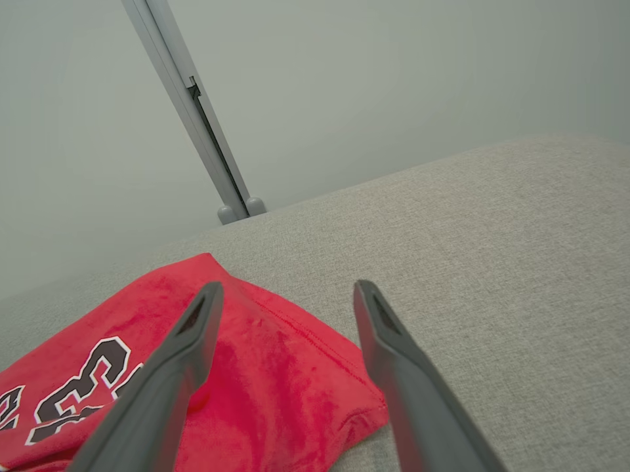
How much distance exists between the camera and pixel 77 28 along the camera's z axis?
521mm

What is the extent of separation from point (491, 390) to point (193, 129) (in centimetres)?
64.7

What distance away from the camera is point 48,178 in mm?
645

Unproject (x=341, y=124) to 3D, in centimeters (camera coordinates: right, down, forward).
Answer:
(5.1, -22.1, 67.6)

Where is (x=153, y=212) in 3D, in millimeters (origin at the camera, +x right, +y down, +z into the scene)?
(-375, -56, 727)

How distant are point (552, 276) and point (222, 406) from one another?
22.9 cm

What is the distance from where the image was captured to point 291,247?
0.323 meters

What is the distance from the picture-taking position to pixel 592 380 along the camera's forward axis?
0.548ft

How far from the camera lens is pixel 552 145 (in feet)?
1.232

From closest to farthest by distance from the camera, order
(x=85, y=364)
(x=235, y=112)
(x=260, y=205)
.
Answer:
(x=85, y=364)
(x=235, y=112)
(x=260, y=205)

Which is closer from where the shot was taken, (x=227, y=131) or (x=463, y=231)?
(x=463, y=231)

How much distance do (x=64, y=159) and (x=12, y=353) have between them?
0.484m

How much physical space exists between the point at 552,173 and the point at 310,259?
0.792 ft

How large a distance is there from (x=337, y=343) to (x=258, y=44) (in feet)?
1.833

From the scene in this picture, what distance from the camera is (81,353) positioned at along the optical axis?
0.768 ft

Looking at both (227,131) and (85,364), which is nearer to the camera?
(85,364)

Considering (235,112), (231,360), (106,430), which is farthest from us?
(235,112)

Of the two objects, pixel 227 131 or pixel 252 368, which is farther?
pixel 227 131

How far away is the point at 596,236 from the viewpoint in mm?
245

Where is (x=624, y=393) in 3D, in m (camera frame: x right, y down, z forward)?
(0.150, 0.076, 0.159)

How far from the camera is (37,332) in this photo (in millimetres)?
312

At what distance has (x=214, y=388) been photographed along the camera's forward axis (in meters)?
0.190

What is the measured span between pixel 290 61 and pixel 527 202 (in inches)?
18.66
